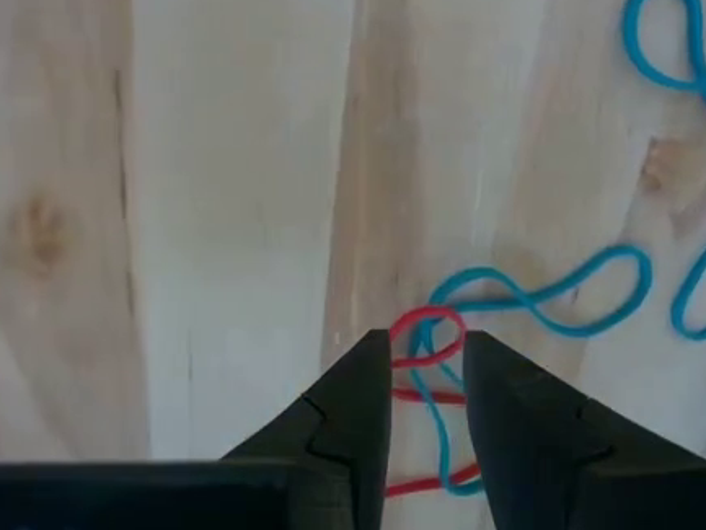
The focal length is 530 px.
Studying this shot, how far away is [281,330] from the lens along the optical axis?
0.137 m

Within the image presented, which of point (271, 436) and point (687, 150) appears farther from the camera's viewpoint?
point (687, 150)

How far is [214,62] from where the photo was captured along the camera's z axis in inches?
4.26

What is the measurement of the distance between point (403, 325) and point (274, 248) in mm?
43

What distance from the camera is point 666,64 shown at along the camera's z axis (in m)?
0.135

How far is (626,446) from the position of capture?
6.0cm

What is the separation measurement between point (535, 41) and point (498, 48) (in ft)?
0.033

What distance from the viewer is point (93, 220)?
4.51 inches

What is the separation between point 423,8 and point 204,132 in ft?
0.179

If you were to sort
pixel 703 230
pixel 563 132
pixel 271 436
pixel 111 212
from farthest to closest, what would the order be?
pixel 703 230 → pixel 563 132 → pixel 111 212 → pixel 271 436

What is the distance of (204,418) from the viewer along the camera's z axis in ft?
0.466

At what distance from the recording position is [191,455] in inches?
5.74

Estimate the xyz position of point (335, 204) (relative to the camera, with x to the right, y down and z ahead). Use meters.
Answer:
(-0.004, -0.014, 0.127)

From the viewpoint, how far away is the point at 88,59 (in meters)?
0.102

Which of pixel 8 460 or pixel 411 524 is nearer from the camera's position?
pixel 8 460

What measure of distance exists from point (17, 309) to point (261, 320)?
5.3 centimetres

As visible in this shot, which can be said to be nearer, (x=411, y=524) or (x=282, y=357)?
(x=282, y=357)

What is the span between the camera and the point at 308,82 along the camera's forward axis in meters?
0.114

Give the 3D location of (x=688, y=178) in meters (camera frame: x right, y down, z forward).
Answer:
(0.101, -0.026, 0.153)

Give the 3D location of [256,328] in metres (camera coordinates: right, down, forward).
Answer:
(-0.024, 0.016, 0.135)

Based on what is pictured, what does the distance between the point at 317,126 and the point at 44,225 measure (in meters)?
0.061

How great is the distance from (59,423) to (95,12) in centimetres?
9.4

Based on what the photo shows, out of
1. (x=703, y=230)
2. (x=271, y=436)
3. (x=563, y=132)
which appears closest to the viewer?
(x=271, y=436)
